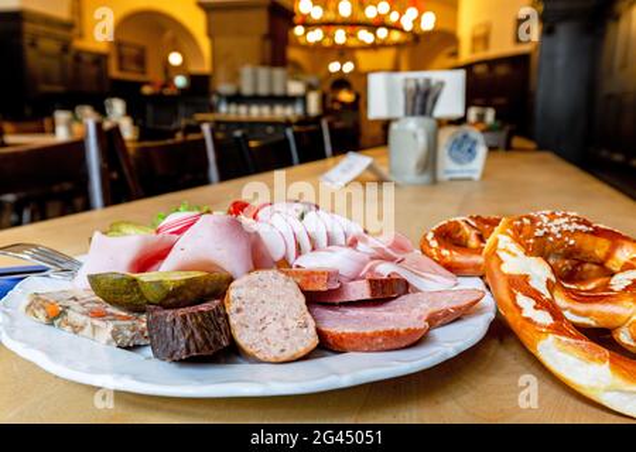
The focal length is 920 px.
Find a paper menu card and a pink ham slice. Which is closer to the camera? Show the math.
Paper menu card: pixel (395, 93), depth ~ 176.4 cm
Pink ham slice: pixel (389, 319), depth ~ 56.1 cm
Comparison: 56.1 < 176.4
Closer to the camera: pink ham slice
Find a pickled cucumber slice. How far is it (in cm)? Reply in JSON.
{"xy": [159, 288], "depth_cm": 55.0}
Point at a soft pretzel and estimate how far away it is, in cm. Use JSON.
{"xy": [460, 243], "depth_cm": 73.9}
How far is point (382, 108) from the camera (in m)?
1.775
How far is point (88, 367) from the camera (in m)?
0.530
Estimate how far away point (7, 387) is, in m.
0.558
